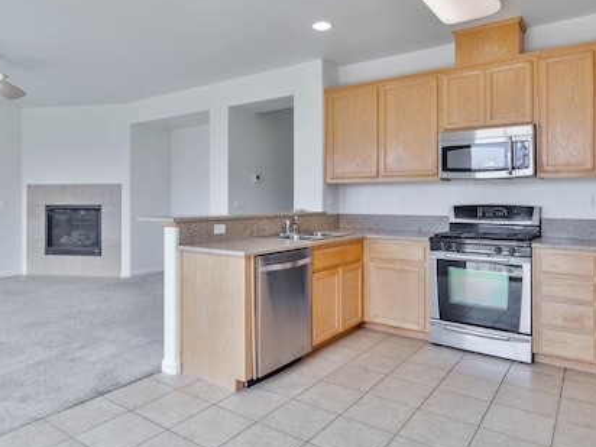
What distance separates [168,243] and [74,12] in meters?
2.01

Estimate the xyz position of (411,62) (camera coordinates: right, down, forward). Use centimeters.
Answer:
(114, -162, 431)

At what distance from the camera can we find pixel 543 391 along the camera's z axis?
2798 millimetres

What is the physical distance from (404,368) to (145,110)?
518 cm

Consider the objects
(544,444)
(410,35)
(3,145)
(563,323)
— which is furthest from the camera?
(3,145)

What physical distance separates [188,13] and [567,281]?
3480 mm

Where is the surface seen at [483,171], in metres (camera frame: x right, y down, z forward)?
(1.51, -0.43, 3.52)

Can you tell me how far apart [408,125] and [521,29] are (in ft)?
3.85

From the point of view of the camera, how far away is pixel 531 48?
3.65 meters

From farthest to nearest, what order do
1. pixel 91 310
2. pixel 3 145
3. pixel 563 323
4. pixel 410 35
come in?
pixel 3 145, pixel 91 310, pixel 410 35, pixel 563 323

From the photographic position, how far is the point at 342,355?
346cm

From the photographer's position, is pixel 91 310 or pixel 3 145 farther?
pixel 3 145

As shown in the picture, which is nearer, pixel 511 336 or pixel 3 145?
pixel 511 336

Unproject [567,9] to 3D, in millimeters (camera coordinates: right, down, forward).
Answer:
(2079, -1654, 3282)

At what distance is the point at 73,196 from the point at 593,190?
6856mm

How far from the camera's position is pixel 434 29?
370 cm

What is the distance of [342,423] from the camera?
2.42m

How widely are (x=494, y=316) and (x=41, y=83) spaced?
5.75m

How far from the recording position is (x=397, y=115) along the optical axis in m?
4.07

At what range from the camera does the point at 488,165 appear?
3.50m

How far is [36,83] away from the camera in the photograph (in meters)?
5.45

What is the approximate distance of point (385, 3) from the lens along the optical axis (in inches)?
126
